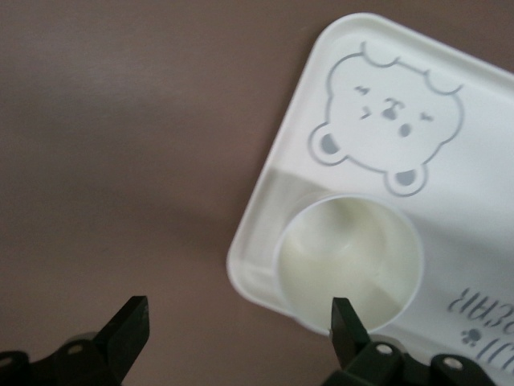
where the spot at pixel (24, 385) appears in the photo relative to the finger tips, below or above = below
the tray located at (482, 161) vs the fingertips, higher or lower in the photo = higher
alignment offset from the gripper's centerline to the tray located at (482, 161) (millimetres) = 176 to the right / 82 up
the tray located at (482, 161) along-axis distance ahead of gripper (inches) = 3
